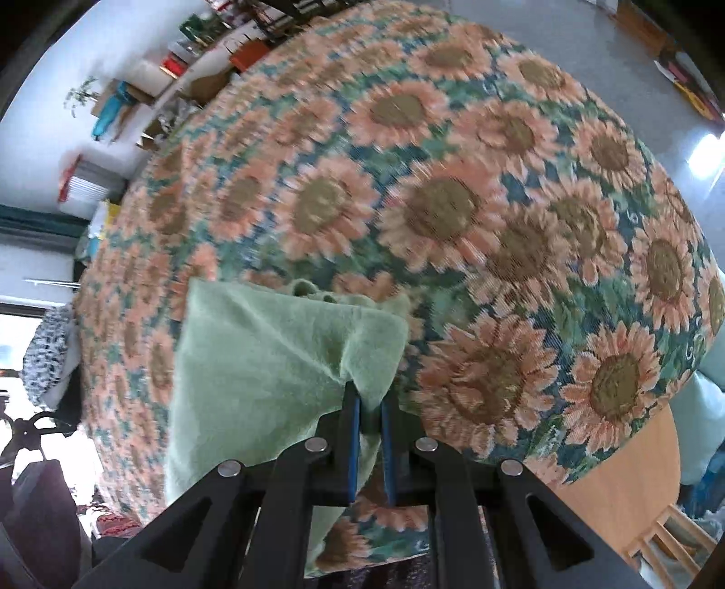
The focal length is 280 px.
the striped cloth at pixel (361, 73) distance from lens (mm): No striped cloth in view
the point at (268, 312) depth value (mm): 143
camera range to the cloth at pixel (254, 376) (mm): 144
